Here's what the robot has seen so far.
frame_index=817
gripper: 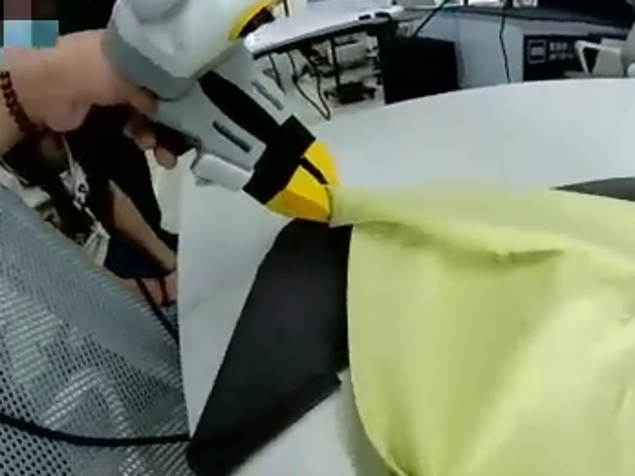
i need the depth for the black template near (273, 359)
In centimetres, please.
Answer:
19.4 cm
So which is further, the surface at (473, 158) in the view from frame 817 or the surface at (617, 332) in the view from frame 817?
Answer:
the surface at (473, 158) in the view from frame 817
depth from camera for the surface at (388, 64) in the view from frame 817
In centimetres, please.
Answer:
70.9 cm
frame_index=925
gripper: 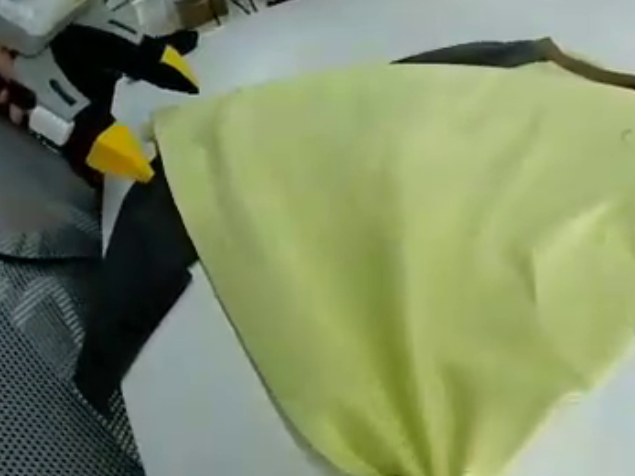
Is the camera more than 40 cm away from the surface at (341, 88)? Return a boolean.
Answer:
false
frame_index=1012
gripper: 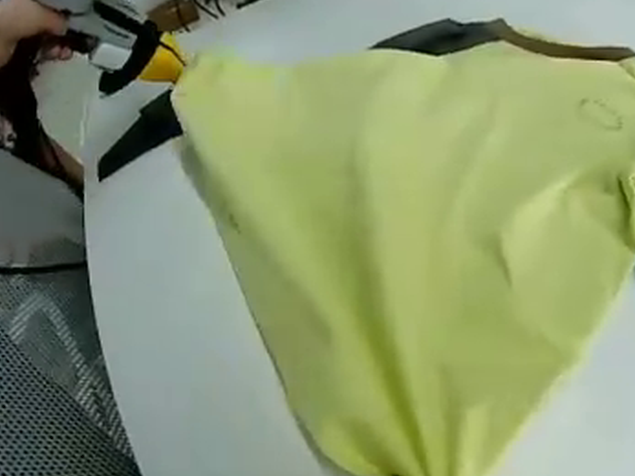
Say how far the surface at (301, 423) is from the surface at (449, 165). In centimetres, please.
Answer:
14.3 cm
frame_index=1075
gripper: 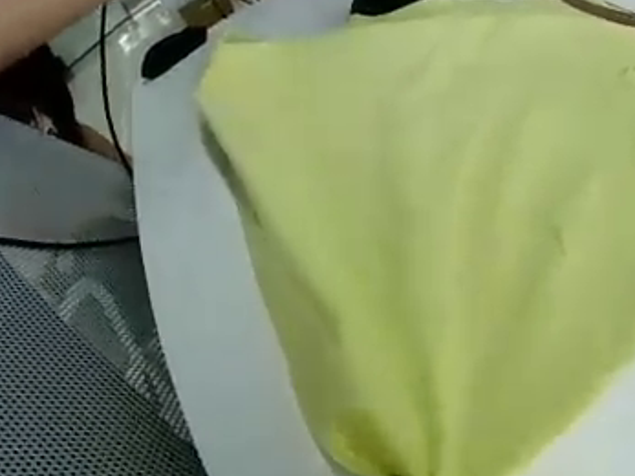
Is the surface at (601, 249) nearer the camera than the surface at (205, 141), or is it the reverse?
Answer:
the surface at (601, 249)
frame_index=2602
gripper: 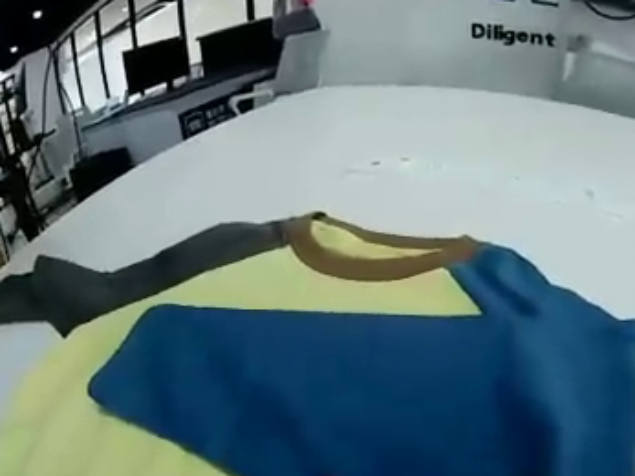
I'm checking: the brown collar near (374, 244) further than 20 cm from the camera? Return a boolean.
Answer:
true
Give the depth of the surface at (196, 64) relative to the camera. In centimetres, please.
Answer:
375.5 cm
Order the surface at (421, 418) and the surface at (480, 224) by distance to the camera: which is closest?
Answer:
the surface at (421, 418)
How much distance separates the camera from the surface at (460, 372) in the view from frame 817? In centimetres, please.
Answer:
14.3 cm
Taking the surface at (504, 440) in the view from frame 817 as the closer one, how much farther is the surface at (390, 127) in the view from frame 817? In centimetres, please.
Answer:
31.7 cm
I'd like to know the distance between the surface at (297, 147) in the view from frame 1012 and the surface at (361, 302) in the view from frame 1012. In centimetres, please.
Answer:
10.9 cm
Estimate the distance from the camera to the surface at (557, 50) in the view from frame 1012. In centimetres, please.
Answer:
25.1 cm
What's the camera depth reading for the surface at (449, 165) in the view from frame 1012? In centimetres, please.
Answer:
19.1 cm
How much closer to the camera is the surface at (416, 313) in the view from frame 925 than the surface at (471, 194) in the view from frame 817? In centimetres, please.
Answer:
10.7 cm
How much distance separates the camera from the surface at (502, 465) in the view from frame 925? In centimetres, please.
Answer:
10.5 cm
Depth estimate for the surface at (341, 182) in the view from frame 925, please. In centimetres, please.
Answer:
20.3 cm
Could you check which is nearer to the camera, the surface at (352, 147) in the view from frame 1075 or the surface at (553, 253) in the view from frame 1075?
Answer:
the surface at (553, 253) in the view from frame 1075
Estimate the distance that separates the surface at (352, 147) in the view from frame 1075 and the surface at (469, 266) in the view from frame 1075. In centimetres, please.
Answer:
9.6 cm
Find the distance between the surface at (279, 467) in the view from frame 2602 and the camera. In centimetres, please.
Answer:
13.8 cm
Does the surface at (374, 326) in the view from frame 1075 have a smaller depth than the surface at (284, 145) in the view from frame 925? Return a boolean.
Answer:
true
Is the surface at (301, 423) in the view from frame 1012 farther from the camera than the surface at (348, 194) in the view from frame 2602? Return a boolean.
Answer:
false
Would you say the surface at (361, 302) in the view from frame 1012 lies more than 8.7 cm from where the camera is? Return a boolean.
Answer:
true
